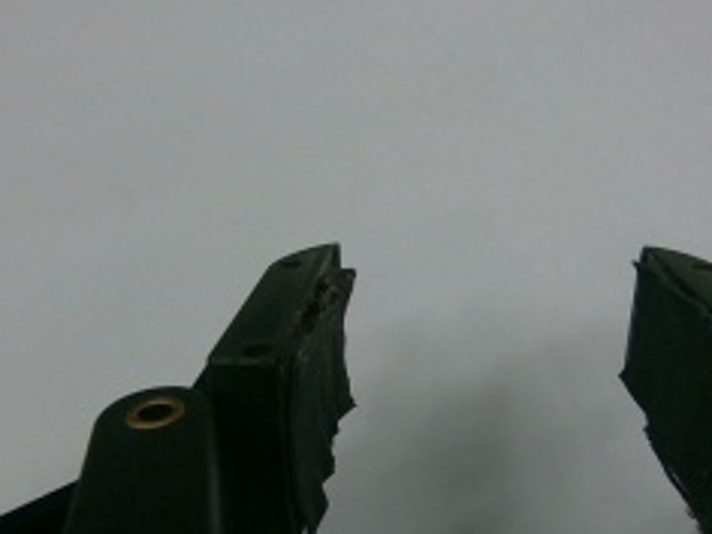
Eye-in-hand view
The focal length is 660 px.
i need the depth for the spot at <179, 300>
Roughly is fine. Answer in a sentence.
It's roughly 184 mm from the lens.
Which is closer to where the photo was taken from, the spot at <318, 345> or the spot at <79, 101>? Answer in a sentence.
The spot at <318, 345> is the nearer one.
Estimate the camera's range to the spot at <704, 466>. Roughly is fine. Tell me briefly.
79 mm, roughly.
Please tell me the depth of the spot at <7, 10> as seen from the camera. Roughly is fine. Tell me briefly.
Depth: 294 mm.
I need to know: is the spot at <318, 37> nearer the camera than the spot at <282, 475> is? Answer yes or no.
No
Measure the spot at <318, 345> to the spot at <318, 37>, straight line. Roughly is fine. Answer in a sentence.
They're about 190 mm apart.
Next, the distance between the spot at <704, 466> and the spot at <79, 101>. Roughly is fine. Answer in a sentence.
I get 237 mm.
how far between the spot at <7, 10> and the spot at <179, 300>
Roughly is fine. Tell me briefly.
Straight line: 189 mm.
